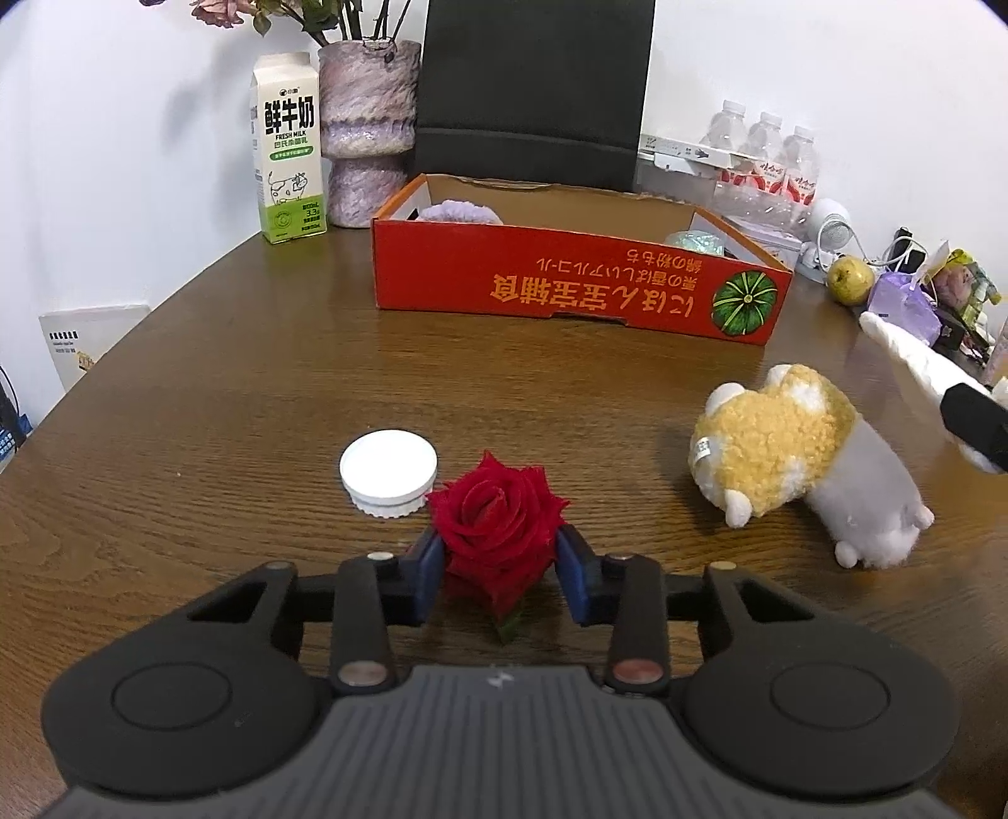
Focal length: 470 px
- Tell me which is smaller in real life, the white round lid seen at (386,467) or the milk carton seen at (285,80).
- the white round lid
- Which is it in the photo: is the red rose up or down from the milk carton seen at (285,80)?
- down
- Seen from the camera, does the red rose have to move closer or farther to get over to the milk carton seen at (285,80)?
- farther
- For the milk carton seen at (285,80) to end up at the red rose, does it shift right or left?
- right
